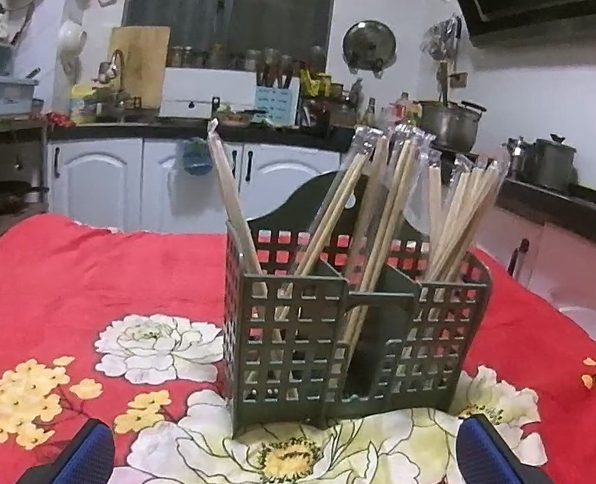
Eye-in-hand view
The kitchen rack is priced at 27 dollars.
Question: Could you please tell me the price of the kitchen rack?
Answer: 27 dollars

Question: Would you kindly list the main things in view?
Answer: Utensil holder, wrapped chopsticks, tablecloth, cabinets, pots, faucet

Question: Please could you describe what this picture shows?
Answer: A dark green lattice holder with plastic-wrapped chopsticks stands on a red floral tablecloth in a kitchen, with white cabinets and cookware behind it.

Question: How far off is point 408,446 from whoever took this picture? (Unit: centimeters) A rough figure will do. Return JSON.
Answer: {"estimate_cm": 24}

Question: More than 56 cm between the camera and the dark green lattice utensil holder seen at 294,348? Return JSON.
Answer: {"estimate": false}

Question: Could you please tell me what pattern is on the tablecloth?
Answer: The tablecloth has a pattern of large white and small yellow flowers on a red background.

